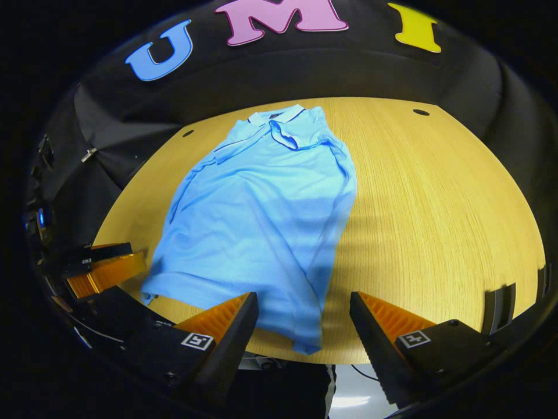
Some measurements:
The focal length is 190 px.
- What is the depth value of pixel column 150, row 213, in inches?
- 14 in.
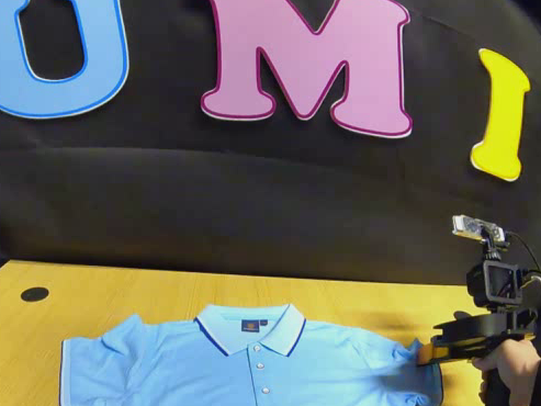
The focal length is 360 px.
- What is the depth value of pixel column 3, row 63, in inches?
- 16 in.
